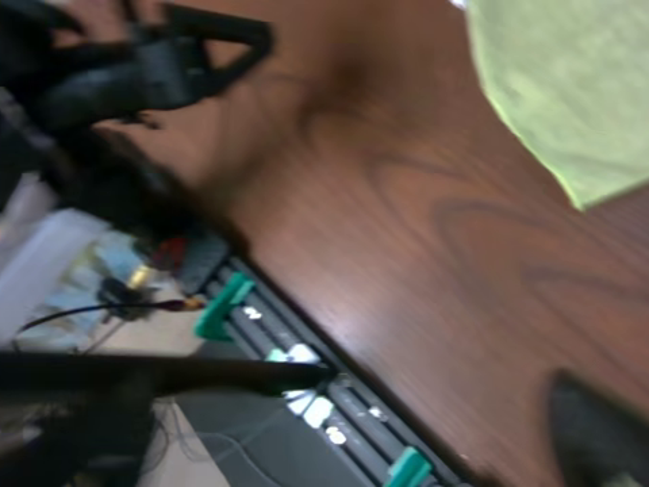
**Tell me how the hand must move, in its own frame, to be at the cloth @ (628, 81).
Options: left: 25.2 cm, down: 4.0 cm, forward: 34.2 cm | right: 25.2 cm, up: 4.0 cm, forward: 34.2 cm | left: 25.2 cm, up: 4.0 cm, forward: 34.2 cm | right: 25.2 cm, down: 4.0 cm, forward: 34.2 cm**
right: 25.2 cm, up: 4.0 cm, forward: 34.2 cm

